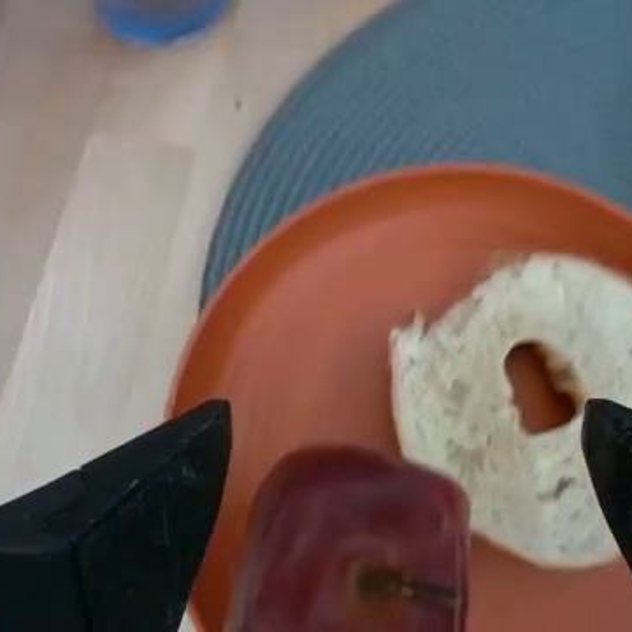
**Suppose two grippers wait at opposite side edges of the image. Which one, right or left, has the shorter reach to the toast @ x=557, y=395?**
Right.

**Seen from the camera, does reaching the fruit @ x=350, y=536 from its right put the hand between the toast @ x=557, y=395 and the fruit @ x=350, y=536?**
Yes.

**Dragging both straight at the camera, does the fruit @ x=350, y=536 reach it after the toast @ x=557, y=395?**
No.

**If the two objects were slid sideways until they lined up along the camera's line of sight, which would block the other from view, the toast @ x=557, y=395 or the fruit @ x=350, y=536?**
The fruit.

